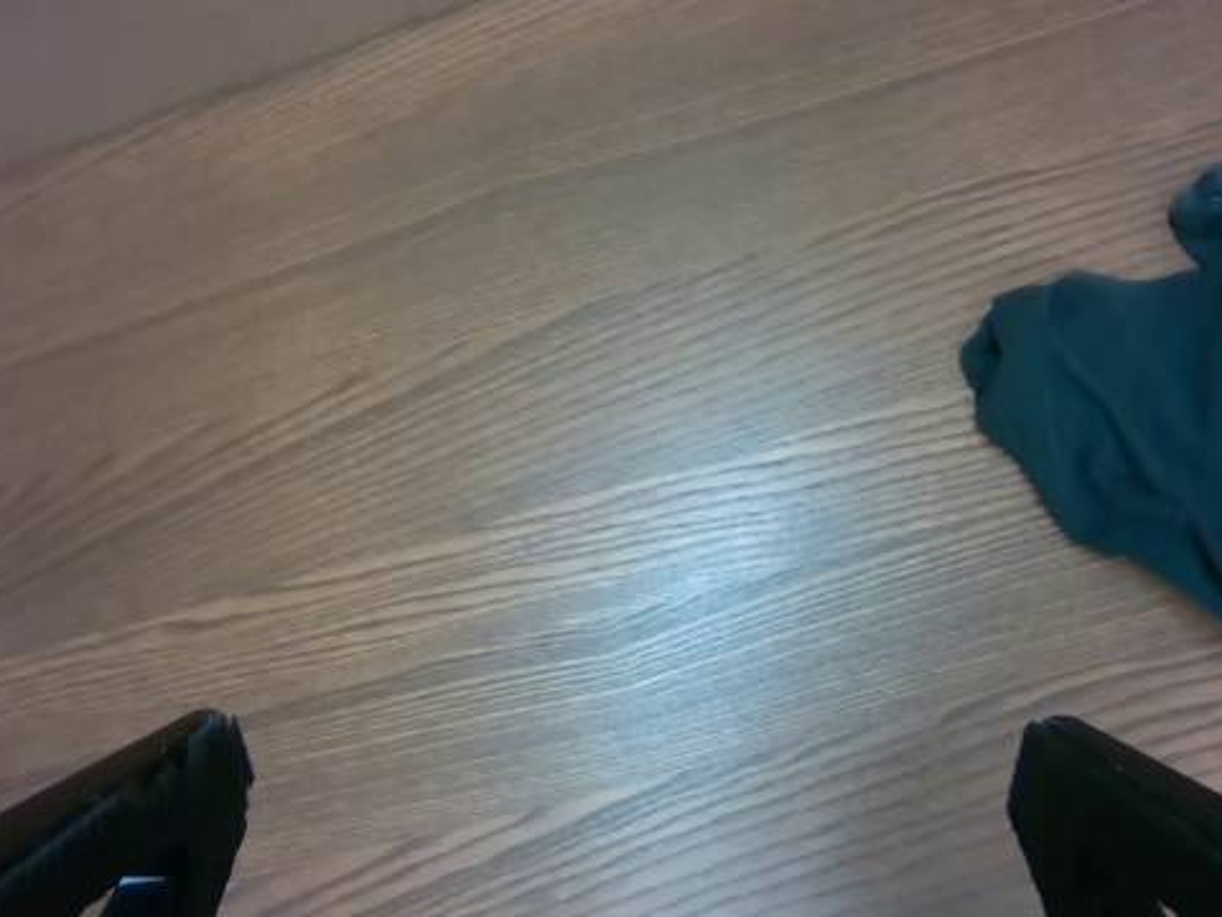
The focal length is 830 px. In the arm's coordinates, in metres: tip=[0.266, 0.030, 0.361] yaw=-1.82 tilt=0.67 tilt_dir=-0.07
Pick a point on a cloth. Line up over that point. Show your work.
Cloth: at (1215, 408)
Where the gripper would land: (729, 670)
Gap right in the picture ≈ 0.251 m
Gap up in the picture ≈ 0.131 m
Picture right, in the arm's axes = (cos(yaw), sin(yaw)) = (cos(-1.82), sin(-1.82)) = (-0.247, -0.969)
Picture up, in the arm's axes = (-sin(yaw), cos(yaw)) = (0.969, -0.247)
Move = gap right × picture right + gap up × picture up = 0.251 × (-0.247, -0.969) + 0.131 × (0.969, -0.247) = (0.065, -0.276) m
Target = tip + move = (0.266, 0.030) + (0.065, -0.276) = (0.331, -0.246) m
Distance to move = √(0.065² + (-0.276)²) = 0.284 m
Already lined up (within 0.02 m)? 0.284 ≥ 0.02, so no
